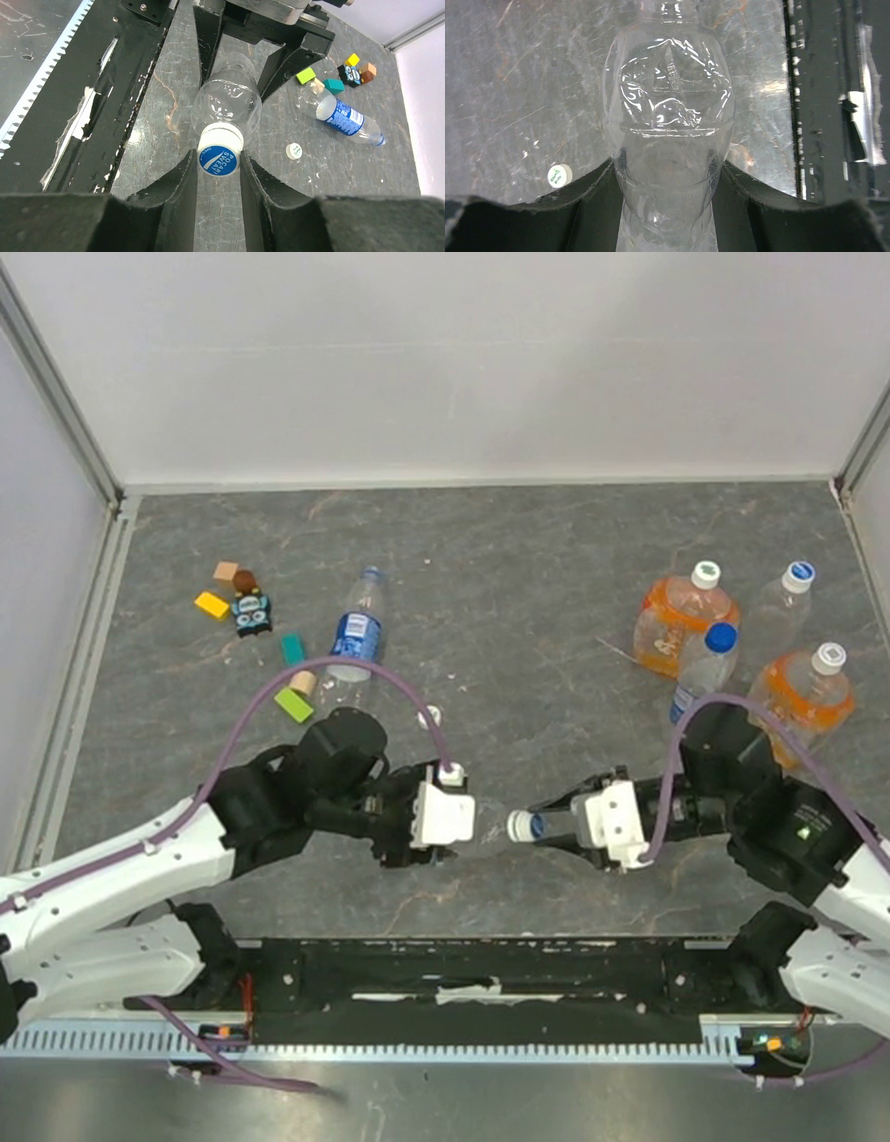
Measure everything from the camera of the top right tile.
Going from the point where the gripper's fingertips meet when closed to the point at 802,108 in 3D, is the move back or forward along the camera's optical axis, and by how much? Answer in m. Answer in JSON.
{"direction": "forward", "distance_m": 0.084}

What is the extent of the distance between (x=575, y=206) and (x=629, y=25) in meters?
0.274

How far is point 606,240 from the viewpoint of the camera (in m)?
0.098

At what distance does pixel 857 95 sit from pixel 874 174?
0.077 m

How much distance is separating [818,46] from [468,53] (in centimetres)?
50.3

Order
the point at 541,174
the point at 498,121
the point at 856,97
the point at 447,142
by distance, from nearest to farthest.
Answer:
the point at 856,97
the point at 541,174
the point at 498,121
the point at 447,142

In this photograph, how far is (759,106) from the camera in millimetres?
244

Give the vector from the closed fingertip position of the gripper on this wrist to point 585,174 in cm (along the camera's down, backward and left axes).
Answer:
(4.4, -14.7, 11.1)

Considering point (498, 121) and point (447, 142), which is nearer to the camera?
point (498, 121)

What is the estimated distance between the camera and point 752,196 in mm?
76

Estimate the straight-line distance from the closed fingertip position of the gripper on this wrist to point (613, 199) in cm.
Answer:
5.0

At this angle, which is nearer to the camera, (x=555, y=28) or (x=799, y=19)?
(x=799, y=19)

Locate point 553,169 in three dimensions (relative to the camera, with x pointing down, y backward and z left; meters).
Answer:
(0.056, -0.297, 0.154)

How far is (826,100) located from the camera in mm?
227

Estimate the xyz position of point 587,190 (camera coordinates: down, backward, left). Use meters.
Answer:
(0.024, -0.083, 0.031)

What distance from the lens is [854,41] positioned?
0.731 ft

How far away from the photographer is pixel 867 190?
21.2 cm

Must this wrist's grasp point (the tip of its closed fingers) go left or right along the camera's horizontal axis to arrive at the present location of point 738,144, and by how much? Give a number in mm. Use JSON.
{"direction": "right", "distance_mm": 76}

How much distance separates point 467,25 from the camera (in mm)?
372

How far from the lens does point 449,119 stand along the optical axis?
1.210 feet

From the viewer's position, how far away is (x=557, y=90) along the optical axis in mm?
316

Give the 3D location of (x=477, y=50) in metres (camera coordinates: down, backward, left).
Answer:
(-0.123, -0.362, 0.312)

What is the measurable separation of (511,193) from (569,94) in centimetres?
17.1

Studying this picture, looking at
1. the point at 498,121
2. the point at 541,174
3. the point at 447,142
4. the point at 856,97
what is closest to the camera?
the point at 856,97

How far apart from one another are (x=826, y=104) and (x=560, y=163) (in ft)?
1.068

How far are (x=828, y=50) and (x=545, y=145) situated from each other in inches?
14.23

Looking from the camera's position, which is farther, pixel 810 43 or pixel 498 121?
pixel 498 121
